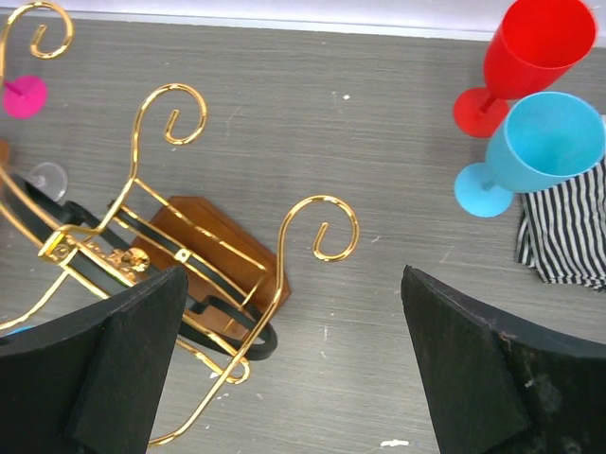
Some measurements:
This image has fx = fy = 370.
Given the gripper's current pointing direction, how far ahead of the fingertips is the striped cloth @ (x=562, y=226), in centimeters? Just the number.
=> 21.1
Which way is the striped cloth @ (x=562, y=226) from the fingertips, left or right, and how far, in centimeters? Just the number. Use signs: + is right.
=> 32.5
